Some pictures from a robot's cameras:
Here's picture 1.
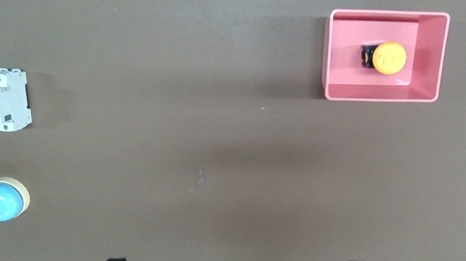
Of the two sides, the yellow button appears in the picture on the right.
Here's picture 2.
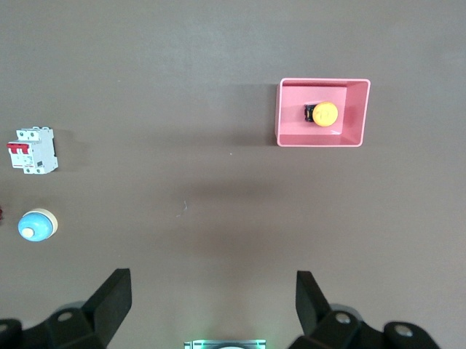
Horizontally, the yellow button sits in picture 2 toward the right.
